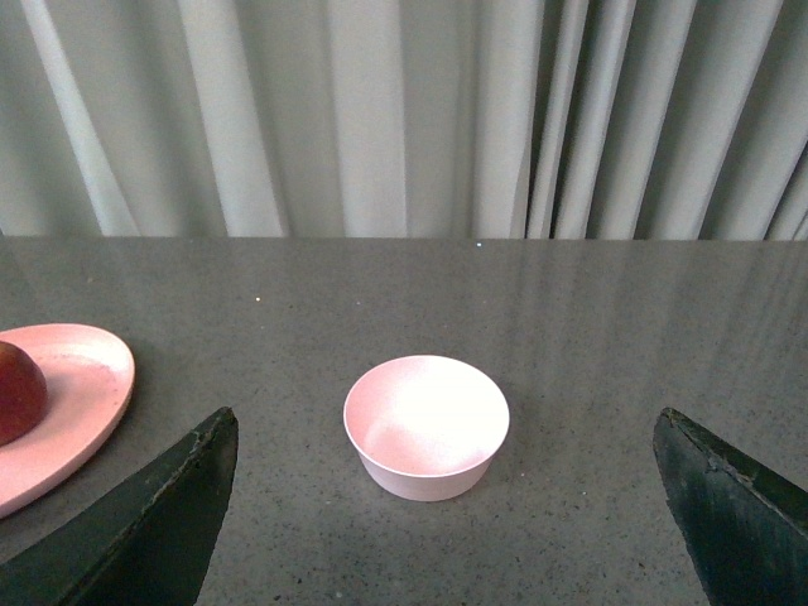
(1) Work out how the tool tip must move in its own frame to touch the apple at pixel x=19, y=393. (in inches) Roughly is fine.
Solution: Left: 12 in, then down: 7 in, then forward: 9 in
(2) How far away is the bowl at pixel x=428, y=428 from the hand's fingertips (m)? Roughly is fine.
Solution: 0.32 m
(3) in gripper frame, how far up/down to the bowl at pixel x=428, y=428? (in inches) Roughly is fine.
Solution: Down: 9 in
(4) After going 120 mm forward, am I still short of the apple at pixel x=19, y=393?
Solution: Yes
